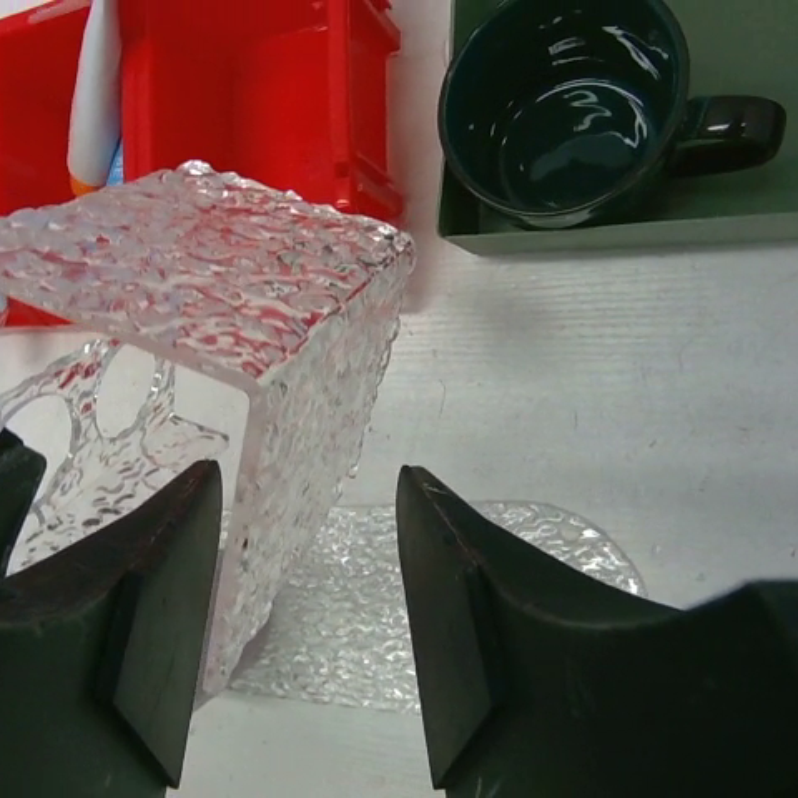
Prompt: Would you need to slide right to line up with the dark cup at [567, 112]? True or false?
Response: true

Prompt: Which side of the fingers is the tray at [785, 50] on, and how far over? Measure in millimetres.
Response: right: 202 mm

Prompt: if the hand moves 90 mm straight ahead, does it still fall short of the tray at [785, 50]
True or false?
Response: true

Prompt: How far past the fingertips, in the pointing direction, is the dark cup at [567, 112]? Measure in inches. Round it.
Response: 9 in

